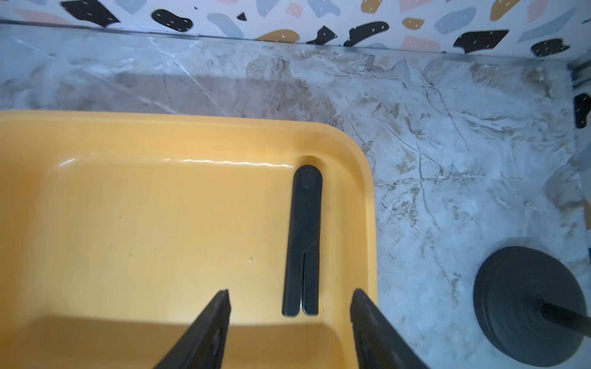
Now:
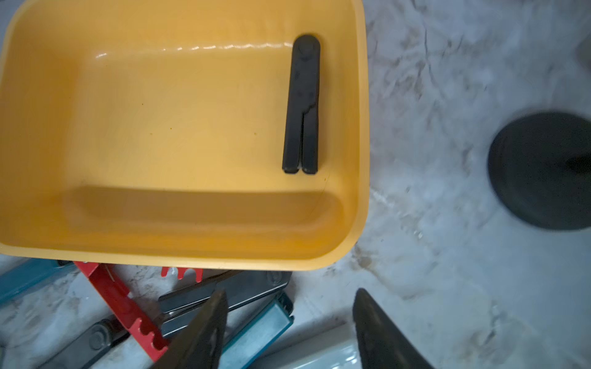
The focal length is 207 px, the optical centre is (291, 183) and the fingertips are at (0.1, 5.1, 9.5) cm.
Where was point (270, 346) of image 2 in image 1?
out of view
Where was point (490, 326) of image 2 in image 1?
out of view
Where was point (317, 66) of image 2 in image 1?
[319, 200]
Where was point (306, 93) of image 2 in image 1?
[308, 232]
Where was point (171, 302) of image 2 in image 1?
out of view
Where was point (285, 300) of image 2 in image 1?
out of view
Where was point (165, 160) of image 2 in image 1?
[146, 287]
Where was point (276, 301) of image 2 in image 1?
out of view
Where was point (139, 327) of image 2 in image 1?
out of view
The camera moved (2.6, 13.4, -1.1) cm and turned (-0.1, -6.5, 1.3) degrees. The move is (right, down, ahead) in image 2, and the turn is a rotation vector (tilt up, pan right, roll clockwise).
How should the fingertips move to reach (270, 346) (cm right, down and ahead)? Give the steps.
In image 1: out of view, so can't triangulate
Depth ≈ 19.8 cm
Right of the camera ≈ -2.0 cm
Down from the camera ≈ 14.6 cm
From the fingertips = (right, down, depth) - fingertips = (-2.0, 14.6, 19.8) - (0.1, 5.1, 9.5) = (-2.1, 9.5, 10.3) cm
Between the fingers? no
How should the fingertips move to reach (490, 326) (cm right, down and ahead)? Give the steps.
In image 1: out of view, so can't triangulate
Depth ≈ 20.7 cm
Right of the camera ≈ 20.0 cm
Down from the camera ≈ 13.4 cm
From the fingertips = (right, down, depth) - fingertips = (20.0, 13.4, 20.7) - (0.1, 5.1, 9.5) = (19.9, 8.3, 11.2) cm
Between the fingers? no
